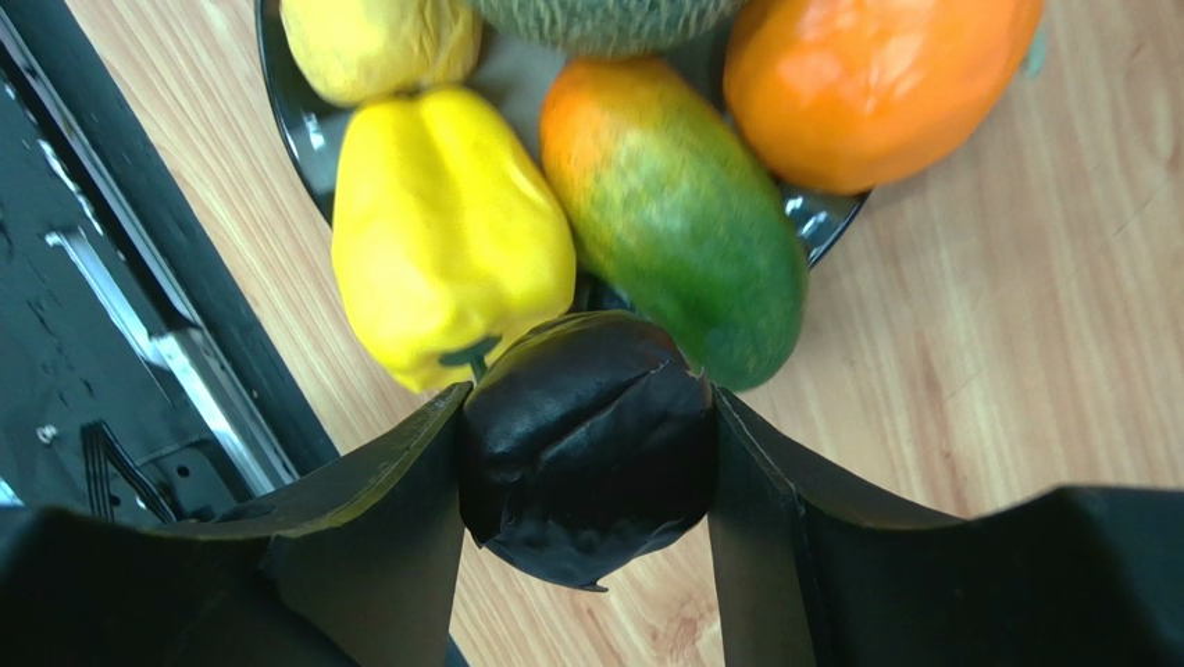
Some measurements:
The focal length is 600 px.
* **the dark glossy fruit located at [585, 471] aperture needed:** 2.2 in
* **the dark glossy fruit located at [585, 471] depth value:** 4.6 in
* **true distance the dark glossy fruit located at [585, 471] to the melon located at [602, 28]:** 4.0 in
